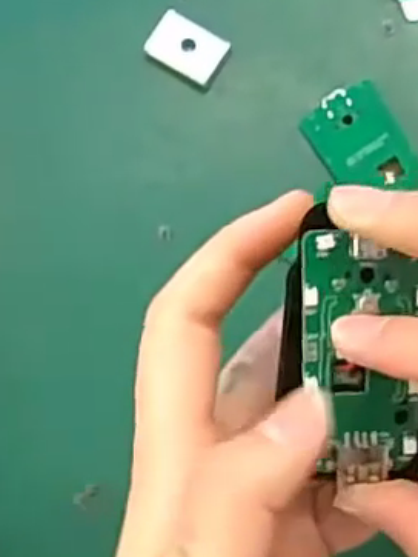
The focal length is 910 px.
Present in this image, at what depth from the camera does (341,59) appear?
1.182 ft

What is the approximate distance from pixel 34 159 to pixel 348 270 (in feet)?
0.589

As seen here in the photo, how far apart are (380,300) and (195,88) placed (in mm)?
164

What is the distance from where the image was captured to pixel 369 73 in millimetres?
358

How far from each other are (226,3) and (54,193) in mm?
101

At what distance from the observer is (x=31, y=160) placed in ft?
1.184

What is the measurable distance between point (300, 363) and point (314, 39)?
18.2 cm

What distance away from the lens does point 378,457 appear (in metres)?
0.224

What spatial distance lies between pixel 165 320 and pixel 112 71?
0.553ft

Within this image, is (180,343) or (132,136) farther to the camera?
(132,136)

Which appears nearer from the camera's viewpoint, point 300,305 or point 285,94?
point 300,305

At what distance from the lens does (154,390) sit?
220 millimetres

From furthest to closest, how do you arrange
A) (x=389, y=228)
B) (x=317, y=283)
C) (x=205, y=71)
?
(x=205, y=71)
(x=317, y=283)
(x=389, y=228)

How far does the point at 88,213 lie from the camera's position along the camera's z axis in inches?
14.28

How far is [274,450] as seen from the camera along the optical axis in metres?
0.201

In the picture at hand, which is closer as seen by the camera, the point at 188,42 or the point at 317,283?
the point at 317,283

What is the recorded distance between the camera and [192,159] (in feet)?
1.188

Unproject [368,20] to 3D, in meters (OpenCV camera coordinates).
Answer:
(0.063, -0.102, 0.363)

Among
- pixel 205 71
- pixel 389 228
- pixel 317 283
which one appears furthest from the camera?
pixel 205 71

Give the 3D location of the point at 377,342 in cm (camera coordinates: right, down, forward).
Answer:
(3.9, 1.5, 20.8)

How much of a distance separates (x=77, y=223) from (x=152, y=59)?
0.070 metres

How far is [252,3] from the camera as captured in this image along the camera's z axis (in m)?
0.364

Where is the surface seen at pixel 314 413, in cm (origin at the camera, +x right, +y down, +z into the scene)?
(2.4, 3.0, 20.5)
